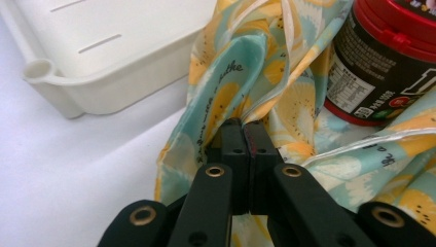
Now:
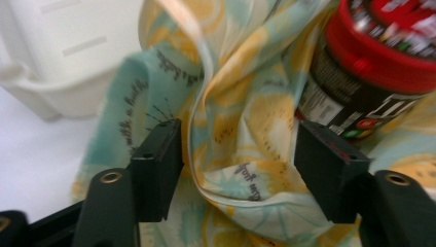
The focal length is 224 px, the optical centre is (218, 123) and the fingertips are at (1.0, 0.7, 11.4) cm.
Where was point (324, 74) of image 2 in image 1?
[354, 55]
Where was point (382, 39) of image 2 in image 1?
[425, 8]
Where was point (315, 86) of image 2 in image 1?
[343, 68]
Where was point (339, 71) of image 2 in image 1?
[372, 50]
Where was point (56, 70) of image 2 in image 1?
[72, 68]
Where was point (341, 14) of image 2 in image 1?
out of view
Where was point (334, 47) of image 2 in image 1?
[370, 24]
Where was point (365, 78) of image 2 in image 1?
[404, 53]
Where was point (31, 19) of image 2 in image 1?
[41, 18]
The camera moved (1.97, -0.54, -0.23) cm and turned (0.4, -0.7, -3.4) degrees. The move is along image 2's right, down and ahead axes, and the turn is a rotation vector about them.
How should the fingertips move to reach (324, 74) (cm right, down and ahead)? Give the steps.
In image 1: (354, 55)
Lens distortion: small
With the camera's turn undone = (354, 55) rotated by (-0.4, 0.7, 3.4) degrees = (361, 64)
Disparity in x = 361 - 324 = 37 px
Pixels from centre = 361 - 218 = 143 px
Depth = (focal length * move right - pixels from centre * move ahead) / disparity = (224 * 1.97 - 143 * (-0.23)) / 37 = (441.28 - (-32.89)) / 37 = 474.17 / 37 = 12.8 cm
Right of the camera = (x - centre x) * depth / focal length = (324 - 218) * 12.8 / 224 = 6.1 cm
Down from the camera = (y - centre y) * depth / focal length = (74 - 123) * 12.8 / 224 = -2.8 cm
From the fingertips = (right, down, depth) - fingertips = (6.1, -2.8, 12.8) - (1.0, 0.7, 11.4) = (5.1, -3.5, 1.4) cm
Between the fingers? no
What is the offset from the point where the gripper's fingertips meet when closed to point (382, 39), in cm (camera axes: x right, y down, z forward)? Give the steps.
In image 1: (425, 8)
Lens distortion: small
With the camera's turn undone = (425, 8) rotated by (-0.4, 0.7, 3.4) degrees = (436, 21)
Disparity in x = 436 - 382 = 54 px
Pixels from centre = 436 - 218 = 218 px
Depth = (focal length * move right - pixels from centre * move ahead) / disparity = (224 * 1.97 - 218 * (-0.23)) / 54 = (441.28 - (-50.14)) / 54 = 491.42 / 54 = 9.1 cm
Right of the camera = (x - centre x) * depth / focal length = (382 - 218) * 9.1 / 224 = 6.7 cm
Down from the camera = (y - centre y) * depth / focal length = (39 - 123) * 9.1 / 224 = -3.4 cm
From the fingertips = (right, down, depth) - fingertips = (6.7, -3.4, 9.1) - (1.0, 0.7, 11.4) = (5.7, -4.1, -2.3) cm
Between the fingers? no
